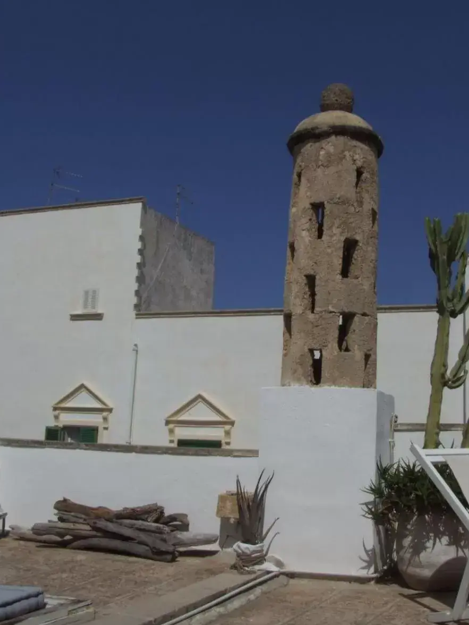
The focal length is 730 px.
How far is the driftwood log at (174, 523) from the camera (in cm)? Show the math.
Edge pixels: (159, 522), (189, 521)
Real size ≈ 36.3 cm
Size in pixels = √((189 - 159)² + (522 - 521)²) = 30 px
Depth = focal length · real size / size in pixels = 730 · 36.3 / 30 = 883.3 cm
